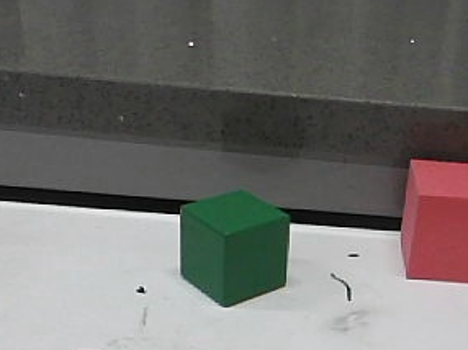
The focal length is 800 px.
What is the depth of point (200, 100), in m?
0.546
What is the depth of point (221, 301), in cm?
47.3
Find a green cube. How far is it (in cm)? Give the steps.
Location: (231, 234)
Edges: (234, 192), (234, 303)
Apparent size = 303 - 192 = 111 px
True size ≈ 6.9 cm
Distance = focal length · true size / apparent size = 800 · 6.9 / 111 = 49.7 cm
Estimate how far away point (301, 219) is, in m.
0.592
